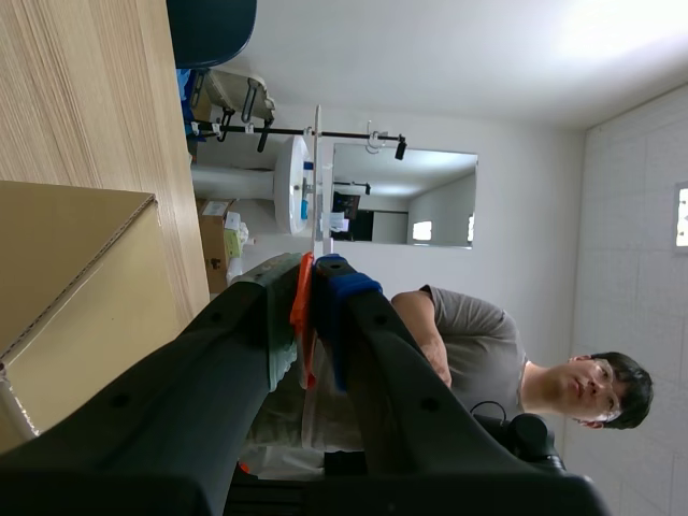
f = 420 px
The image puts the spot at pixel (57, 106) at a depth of 27 centimetres.
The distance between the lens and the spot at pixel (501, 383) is 95 centimetres.
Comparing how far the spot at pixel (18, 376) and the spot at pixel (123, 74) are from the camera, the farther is the spot at pixel (123, 74).
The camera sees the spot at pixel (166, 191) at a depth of 46 centimetres.
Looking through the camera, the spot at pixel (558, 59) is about 173 centimetres away.
